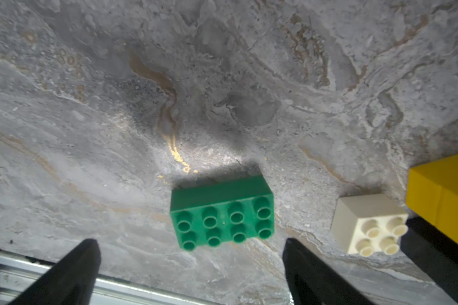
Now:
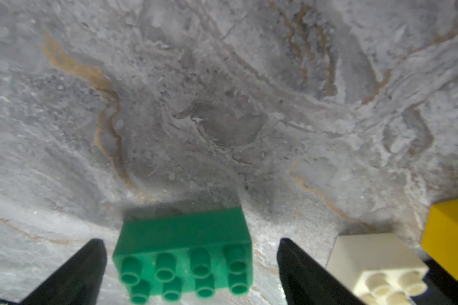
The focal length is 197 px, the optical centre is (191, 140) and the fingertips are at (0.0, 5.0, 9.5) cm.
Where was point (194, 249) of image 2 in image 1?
[231, 203]
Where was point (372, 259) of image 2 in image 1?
[365, 210]
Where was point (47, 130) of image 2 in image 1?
[123, 119]
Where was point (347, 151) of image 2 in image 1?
[340, 126]
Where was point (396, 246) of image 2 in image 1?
[384, 201]
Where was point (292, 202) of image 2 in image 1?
[301, 169]
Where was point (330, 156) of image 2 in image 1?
[328, 131]
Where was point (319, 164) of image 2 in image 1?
[320, 138]
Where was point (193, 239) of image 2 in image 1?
[229, 196]
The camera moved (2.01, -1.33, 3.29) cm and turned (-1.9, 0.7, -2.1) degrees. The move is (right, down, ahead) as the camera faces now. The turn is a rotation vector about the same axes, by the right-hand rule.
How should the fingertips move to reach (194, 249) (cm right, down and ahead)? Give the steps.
Same point in image 1: (231, 203)
Lens distortion: small
With the camera's turn undone = (231, 203) rotated by (1.9, -0.7, 2.1) degrees = (226, 197)
Disparity in y = 197 - 249 = -52 px
Pixels from centre = 197 - 140 = 57 px
Depth = (focal length * move down - pixels from centre * move ahead) / disparity = (197 * (-1.33) - 57 * 3.29) / (-52) = (-262.01 - 187.53) / (-52) = -449.54 / (-52) = 8.6 cm
Right of the camera ~ 0.1 cm
Down from the camera ~ 4.5 cm
Offset = (right, down, depth) - fingertips = (0.1, 4.5, 8.6) - (0.0, 5.0, 9.5) = (0.1, -0.5, -0.9) cm
If I closed now, would that point be between the fingertips? yes
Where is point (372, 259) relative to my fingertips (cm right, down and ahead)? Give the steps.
Same point in image 1: (365, 210)
Lens distortion: small
With the camera's turn undone = (365, 210) rotated by (1.9, -0.7, 2.1) degrees = (356, 208)
Disparity in y = 208 - 259 = -51 px
Pixels from centre = 208 - 140 = 68 px
Depth = (focal length * move down - pixels from centre * move ahead) / disparity = (197 * (-1.33) - 68 * 3.29) / (-51) = (-262.01 - 223.72) / (-51) = -485.73 / (-51) = 9.5 cm
Right of the camera ~ 8.8 cm
Down from the camera ~ 5.4 cm
Offset = (right, down, depth) - fingertips = (8.8, 5.4, 9.5) - (0.0, 5.0, 9.5) = (8.8, 0.4, 0.0) cm
If I closed now, would that point be between the fingertips? no
